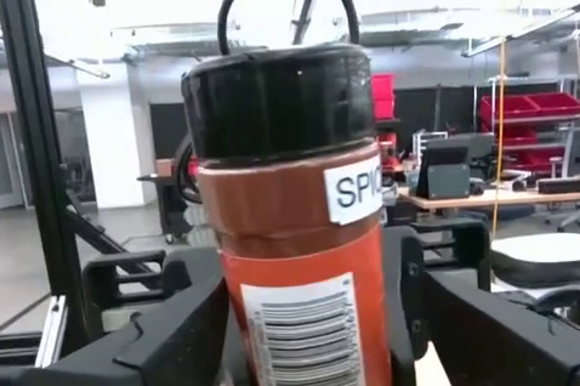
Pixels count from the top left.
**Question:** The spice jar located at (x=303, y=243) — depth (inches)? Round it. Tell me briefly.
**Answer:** The depth is 3 inches.

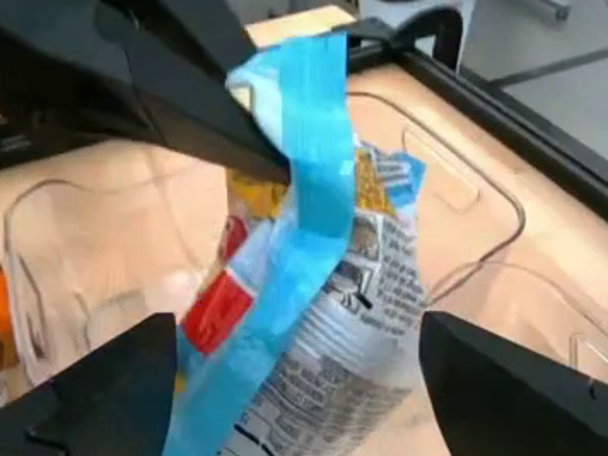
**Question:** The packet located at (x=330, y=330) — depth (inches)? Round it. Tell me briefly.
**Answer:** The depth is 4 inches.

